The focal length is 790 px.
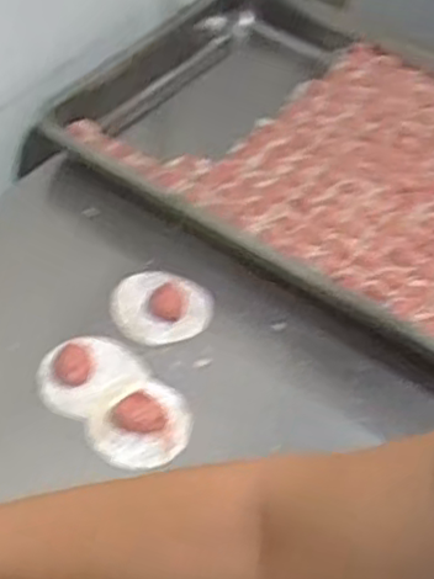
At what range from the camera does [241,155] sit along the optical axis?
82.0 centimetres

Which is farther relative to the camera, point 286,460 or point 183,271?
point 183,271

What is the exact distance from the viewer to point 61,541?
38.8 centimetres

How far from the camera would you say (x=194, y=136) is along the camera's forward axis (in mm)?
989

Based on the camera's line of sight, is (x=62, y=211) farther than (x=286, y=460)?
Yes

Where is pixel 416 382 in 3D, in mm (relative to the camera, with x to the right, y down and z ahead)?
(168, 80, 683)

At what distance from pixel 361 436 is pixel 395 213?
0.240 m

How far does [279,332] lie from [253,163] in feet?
0.630

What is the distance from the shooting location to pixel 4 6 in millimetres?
1025

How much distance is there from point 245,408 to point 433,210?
0.287 metres

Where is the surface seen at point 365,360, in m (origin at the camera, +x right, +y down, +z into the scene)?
(0.127, 0.062, 0.692)

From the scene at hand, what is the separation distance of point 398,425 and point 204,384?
0.162m

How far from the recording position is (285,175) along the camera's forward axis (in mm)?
812

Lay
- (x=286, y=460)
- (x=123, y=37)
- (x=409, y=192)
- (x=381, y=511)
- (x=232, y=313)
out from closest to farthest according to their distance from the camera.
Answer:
(x=381, y=511) < (x=286, y=460) < (x=232, y=313) < (x=409, y=192) < (x=123, y=37)

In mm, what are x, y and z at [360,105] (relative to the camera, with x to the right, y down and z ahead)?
(149, -190, 901)

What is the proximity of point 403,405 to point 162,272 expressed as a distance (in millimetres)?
242

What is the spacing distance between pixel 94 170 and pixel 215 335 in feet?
0.697

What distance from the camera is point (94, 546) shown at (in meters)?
0.381

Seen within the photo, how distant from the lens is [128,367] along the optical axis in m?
0.653

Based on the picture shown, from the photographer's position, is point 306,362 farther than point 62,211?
No

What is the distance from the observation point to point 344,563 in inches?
12.32

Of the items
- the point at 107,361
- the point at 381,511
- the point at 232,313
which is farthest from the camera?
the point at 232,313

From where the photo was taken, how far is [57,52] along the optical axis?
1123 millimetres
